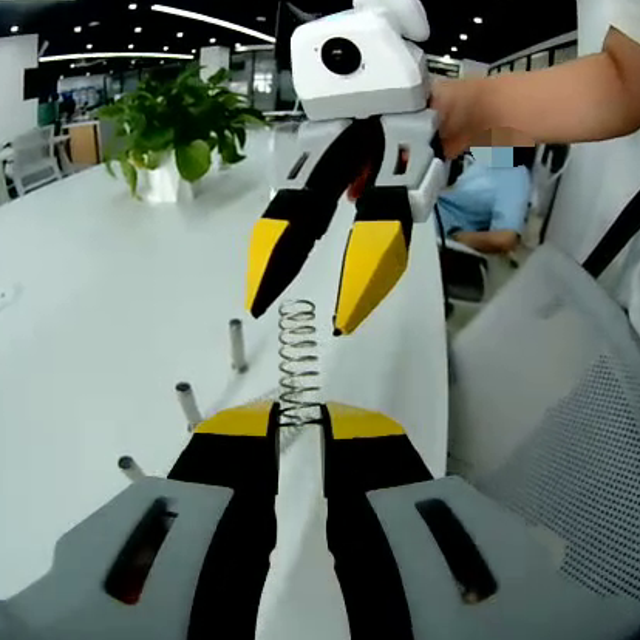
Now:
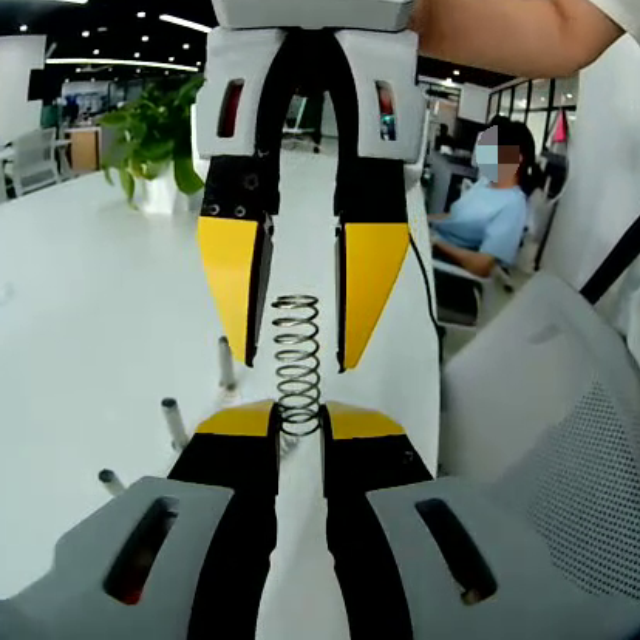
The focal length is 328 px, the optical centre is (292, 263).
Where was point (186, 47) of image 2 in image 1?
[180, 35]
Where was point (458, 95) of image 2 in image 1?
[457, 71]
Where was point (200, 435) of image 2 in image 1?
on the gripper
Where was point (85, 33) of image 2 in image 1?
[77, 28]
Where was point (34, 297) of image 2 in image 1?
[44, 293]
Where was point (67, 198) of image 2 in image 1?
[70, 194]
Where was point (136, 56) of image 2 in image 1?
[130, 47]
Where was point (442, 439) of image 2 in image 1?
[452, 413]
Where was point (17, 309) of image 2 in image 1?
[28, 307]
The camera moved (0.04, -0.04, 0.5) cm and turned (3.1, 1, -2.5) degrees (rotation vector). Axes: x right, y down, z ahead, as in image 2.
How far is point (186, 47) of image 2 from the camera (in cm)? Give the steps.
Same point in image 1: (180, 35)
Lens distortion: too large to triangulate
Estimated depth ≈ 485.9 cm
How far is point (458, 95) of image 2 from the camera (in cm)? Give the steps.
Same point in image 1: (457, 71)
Lens distortion: too large to triangulate
Estimated depth ≈ 467.3 cm
